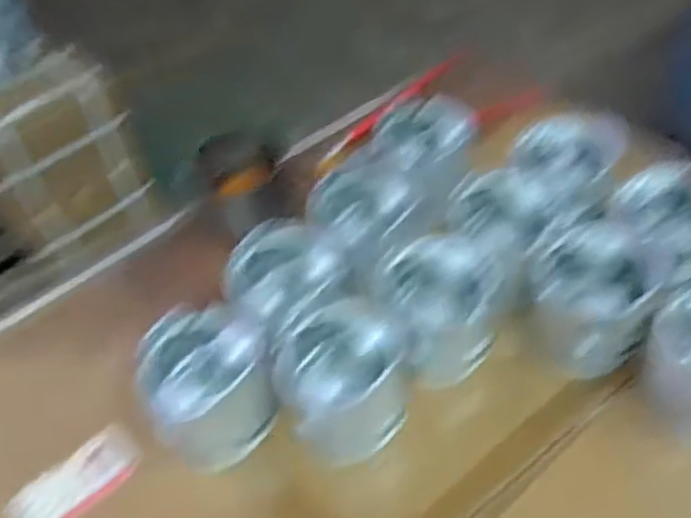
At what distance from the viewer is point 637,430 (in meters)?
0.581

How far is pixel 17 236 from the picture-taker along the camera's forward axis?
1.570 meters

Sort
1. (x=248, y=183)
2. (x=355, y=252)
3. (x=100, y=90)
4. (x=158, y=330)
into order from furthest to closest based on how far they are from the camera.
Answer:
(x=100, y=90) > (x=248, y=183) > (x=355, y=252) > (x=158, y=330)

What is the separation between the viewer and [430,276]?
62.0cm

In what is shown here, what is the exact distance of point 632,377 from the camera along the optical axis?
587 mm

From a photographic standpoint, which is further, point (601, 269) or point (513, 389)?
point (513, 389)

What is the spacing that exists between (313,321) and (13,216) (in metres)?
1.191

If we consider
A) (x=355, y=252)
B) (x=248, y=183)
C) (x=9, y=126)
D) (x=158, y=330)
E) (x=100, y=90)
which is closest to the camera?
(x=158, y=330)

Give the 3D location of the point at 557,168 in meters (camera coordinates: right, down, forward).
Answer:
(0.206, -0.088, 0.694)

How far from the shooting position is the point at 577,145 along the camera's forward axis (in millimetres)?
714

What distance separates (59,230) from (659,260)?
132.3cm

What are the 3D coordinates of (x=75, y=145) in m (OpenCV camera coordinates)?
(-0.579, -0.243, 1.522)

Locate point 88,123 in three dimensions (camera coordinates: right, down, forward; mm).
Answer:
(-558, -294, 1543)

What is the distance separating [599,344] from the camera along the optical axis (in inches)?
23.03

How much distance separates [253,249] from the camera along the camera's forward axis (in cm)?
61.6

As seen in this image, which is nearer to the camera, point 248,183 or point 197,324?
point 197,324

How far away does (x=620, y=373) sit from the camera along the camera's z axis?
1.934 ft

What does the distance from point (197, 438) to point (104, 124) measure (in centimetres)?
115.7

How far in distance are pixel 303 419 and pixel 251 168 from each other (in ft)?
0.900

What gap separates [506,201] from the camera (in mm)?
663

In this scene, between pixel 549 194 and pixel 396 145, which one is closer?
pixel 549 194

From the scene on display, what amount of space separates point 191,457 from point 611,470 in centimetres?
34.0

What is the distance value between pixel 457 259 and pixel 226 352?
0.692 ft
